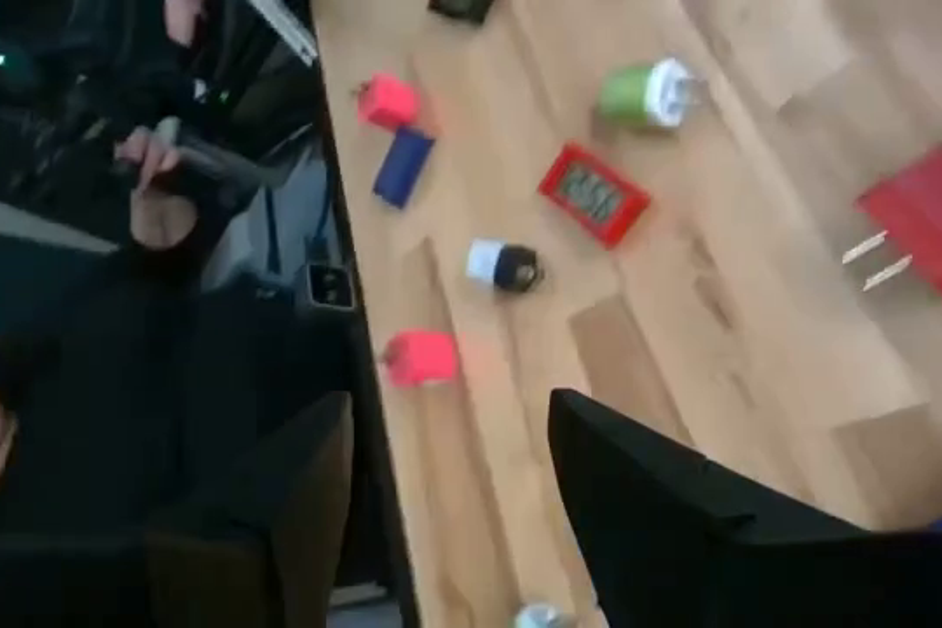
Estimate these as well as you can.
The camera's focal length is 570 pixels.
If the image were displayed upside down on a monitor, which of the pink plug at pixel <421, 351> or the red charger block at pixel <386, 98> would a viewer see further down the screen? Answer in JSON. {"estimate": "the red charger block"}
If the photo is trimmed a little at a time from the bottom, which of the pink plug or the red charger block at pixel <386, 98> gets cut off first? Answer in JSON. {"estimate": "the pink plug"}
